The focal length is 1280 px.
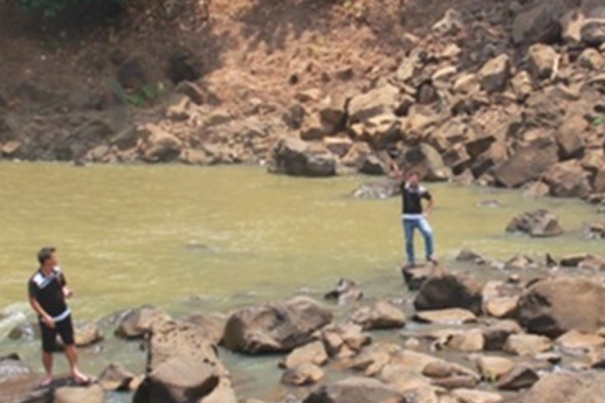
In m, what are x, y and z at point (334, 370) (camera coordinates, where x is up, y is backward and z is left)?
(-1.75, -13.27, -0.33)

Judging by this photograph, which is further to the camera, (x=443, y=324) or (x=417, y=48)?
(x=417, y=48)

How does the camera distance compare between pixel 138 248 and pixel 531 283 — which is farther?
pixel 138 248

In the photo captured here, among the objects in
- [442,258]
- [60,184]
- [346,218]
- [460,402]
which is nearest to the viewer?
[460,402]

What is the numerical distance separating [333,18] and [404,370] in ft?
68.7

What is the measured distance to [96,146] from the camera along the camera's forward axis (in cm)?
3011

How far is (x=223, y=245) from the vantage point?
65.1 feet

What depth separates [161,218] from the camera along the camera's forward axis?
73.1ft

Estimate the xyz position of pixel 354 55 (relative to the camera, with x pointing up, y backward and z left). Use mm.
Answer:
(3580, -31419, -1276)

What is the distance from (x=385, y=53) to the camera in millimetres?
31231

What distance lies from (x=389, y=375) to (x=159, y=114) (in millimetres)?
18847

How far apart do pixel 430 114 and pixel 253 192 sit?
5.10m

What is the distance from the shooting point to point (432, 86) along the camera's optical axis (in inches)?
1130

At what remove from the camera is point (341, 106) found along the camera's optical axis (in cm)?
2916

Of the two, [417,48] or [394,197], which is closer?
[394,197]

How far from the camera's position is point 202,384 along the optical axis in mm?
11946

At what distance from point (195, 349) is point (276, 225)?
874 cm

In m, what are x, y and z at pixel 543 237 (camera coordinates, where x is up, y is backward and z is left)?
(-0.55, -19.53, -3.69)

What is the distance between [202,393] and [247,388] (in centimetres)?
96

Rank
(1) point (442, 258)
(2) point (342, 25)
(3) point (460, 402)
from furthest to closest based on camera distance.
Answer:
(2) point (342, 25)
(1) point (442, 258)
(3) point (460, 402)

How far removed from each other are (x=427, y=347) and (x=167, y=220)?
29.8ft

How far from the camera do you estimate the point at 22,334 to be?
49.1 feet

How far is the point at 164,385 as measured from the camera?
38.9 ft
